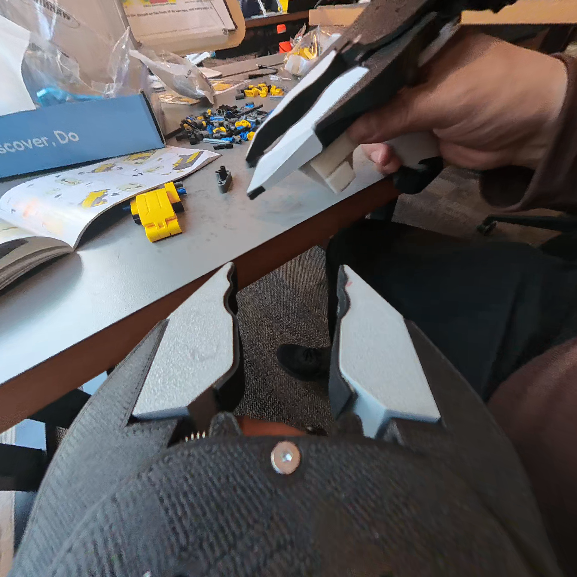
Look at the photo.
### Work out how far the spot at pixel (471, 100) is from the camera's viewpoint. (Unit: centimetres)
14.4 centimetres.

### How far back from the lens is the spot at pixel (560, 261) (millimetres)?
258 millimetres.

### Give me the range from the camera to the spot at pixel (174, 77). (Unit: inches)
15.0 inches.

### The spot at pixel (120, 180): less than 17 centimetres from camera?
No.

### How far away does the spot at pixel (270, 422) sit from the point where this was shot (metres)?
0.099 metres.

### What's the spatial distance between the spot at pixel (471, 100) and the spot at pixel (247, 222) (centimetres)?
16.1 centimetres.

